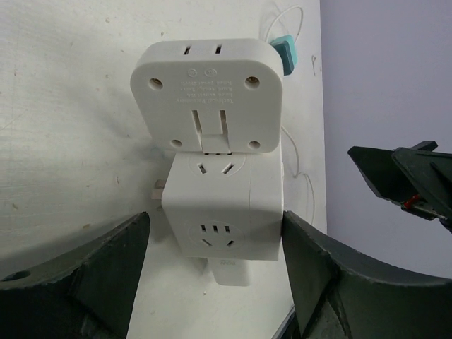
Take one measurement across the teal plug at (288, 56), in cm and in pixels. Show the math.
Physical size ≈ 4.3 cm
Edges: (279, 37), (293, 68)
Apparent size = √((293 - 279)² + (68 - 37)²) = 34 px
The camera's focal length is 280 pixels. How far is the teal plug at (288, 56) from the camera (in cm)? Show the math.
Depth = focal length × physical size / apparent size = 280 × 4.3 / 34 = 35.4 cm
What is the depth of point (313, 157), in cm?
56.0
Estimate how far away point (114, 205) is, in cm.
15.1
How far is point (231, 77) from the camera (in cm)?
10.4
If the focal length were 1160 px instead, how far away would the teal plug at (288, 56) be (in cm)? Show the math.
Depth = focal length × physical size / apparent size = 1160 × 4.3 / 34 = 146.7 cm
